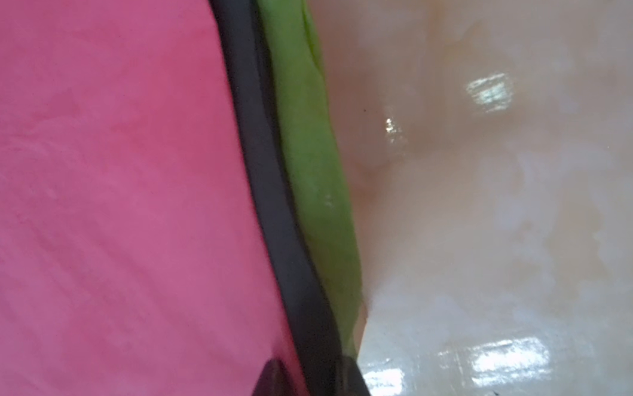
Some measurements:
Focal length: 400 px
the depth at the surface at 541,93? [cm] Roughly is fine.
12 cm
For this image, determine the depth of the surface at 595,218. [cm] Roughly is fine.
13 cm
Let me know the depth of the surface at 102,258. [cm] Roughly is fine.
12 cm
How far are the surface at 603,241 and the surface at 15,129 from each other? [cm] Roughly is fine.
18 cm
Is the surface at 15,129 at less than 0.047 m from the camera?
no
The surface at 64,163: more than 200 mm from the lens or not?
no
